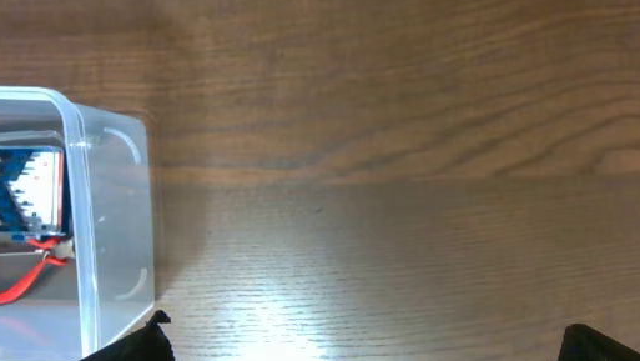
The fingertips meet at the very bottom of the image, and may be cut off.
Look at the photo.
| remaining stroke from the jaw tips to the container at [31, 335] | 20.5 cm |
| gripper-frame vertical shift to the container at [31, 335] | 18.0 cm down |
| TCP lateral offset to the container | 29.7 cm left |
